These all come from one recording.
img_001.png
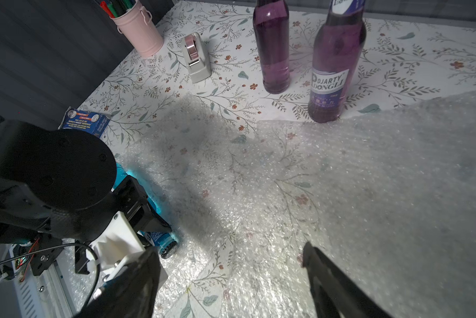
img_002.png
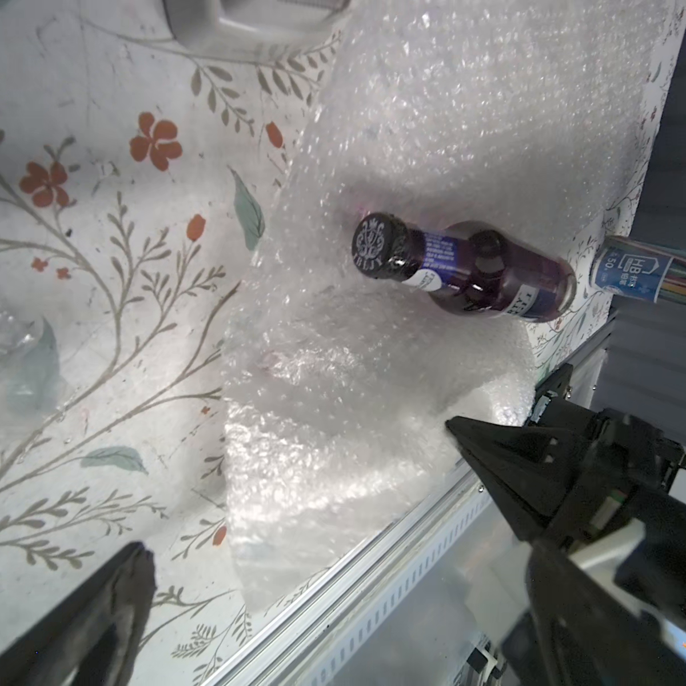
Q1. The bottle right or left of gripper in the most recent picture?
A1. right

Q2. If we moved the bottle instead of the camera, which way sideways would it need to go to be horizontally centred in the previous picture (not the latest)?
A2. left

